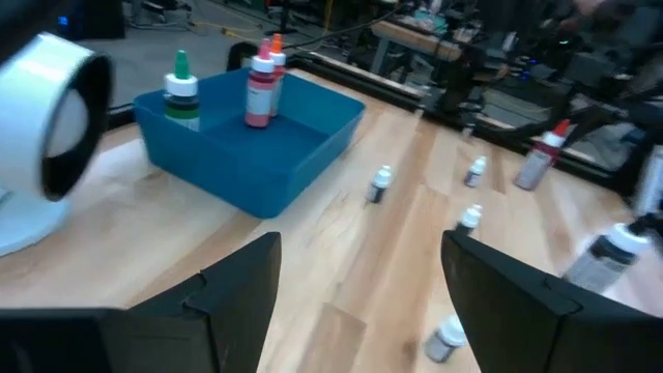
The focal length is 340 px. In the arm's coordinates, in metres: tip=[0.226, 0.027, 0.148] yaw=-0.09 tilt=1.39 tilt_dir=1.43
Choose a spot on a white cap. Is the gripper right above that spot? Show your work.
White cap: pixel (452, 333)
Where the gripper would land: below the picture
Gap right in the picture: about 0.114 m
Gap up in the picture: about 0.074 m
Picture right, in the arm's axes = (cos(yaw), sin(yaw)) = (cos(-0.09), sin(-0.09)) = (0.996, -0.090)
Picture up, in the arm's axes = (-sin(yaw), cos(yaw)) = (0.090, 0.996)
Move = gap right * picture right + gap up * picture up = 0.114 * (0.996, -0.090) + 0.074 * (0.090, 0.996) = (0.120, 0.063) m
New position = tip + move = (0.226, 0.027) + (0.120, 0.063) = (0.346, 0.090) m
Length of the move = sqrt(0.120^2 + 0.063^2) = 0.136 m
Lined up (within 0.02 m)? 0.136 >= 0.02, so no
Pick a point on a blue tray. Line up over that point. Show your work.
Blue tray: pixel (252, 165)
Where the gripper would land: below the picture
Gap right in the picture: about -0.063 m
Gap up in the picture: about 0.191 m
Picture right, in the arm's axes = (cos(yaw), sin(yaw)) = (cos(-0.09), sin(-0.09)) = (0.996, -0.090)
Picture up, in the arm's axes = (-sin(yaw), cos(yaw)) = (0.090, 0.996)
Move = gap right * picture right + gap up * picture up = -0.063 * (0.996, -0.090) + 0.191 * (0.090, 0.996) = (-0.046, 0.196) m
New position = tip + move = (0.226, 0.027) + (-0.046, 0.196) = (0.180, 0.223) m
Length of the move = sqrt((-0.046)^2 + 0.196^2) = 0.201 m
Lined up before moving (within 0.02 m)? 0.201 >= 0.02, so no
